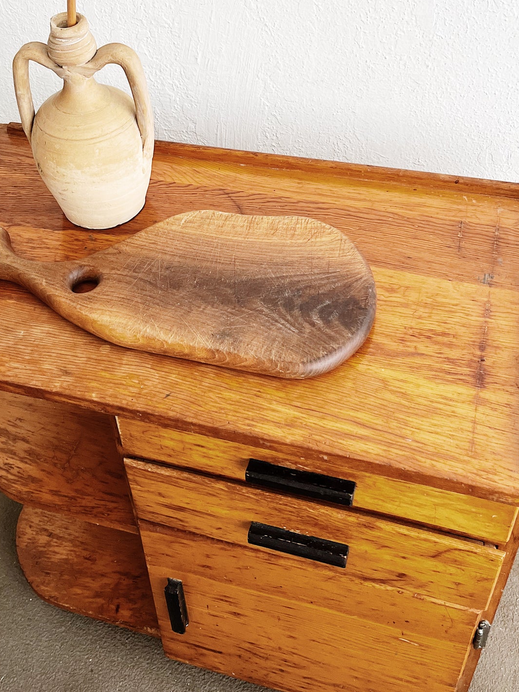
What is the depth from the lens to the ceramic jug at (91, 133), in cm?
92.6
